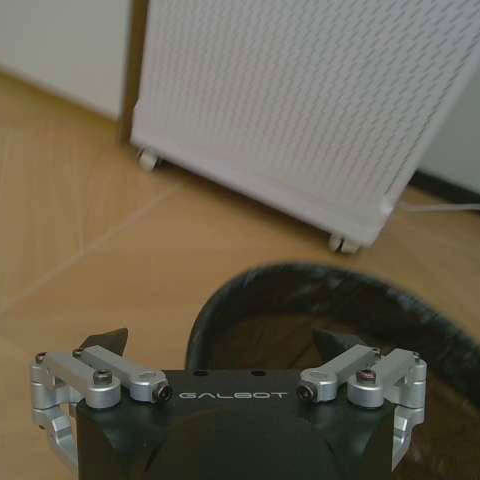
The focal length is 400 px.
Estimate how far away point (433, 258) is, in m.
0.867
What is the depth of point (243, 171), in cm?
78.6
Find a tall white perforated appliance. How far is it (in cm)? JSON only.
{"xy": [309, 105], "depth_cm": 66.6}
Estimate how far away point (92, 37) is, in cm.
83.5
